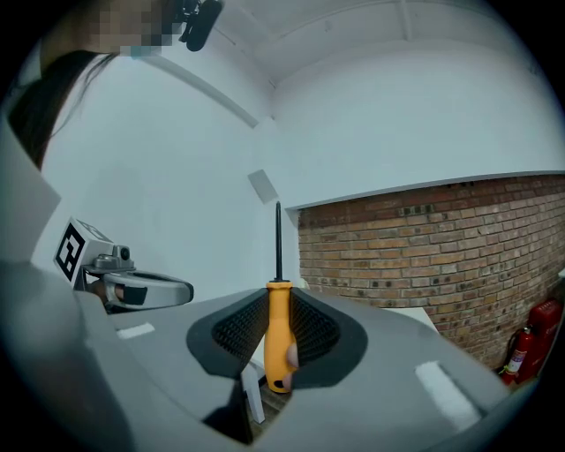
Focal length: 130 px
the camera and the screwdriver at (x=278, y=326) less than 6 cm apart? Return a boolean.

false

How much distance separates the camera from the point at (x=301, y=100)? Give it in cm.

95.3 cm

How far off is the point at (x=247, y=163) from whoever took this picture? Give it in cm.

88.3 cm

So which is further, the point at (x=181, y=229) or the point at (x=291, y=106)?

the point at (x=291, y=106)

